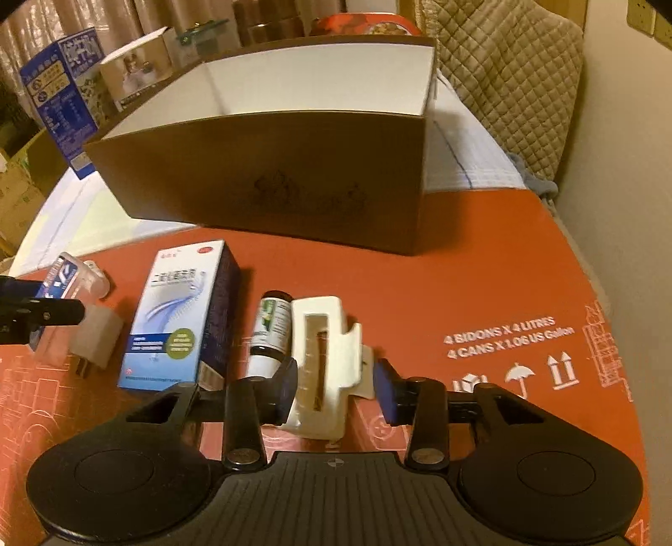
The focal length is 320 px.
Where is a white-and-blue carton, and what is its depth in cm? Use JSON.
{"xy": [180, 336], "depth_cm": 18.3}
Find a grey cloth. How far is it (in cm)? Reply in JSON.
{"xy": [544, 188], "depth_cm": 57.2}
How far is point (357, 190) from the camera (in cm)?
20.4
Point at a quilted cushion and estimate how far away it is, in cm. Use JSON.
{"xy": [512, 57], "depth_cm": 44.5}
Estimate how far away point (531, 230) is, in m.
0.248
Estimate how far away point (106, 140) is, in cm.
21.5
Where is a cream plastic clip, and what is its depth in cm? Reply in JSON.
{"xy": [320, 319], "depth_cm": 18.9}
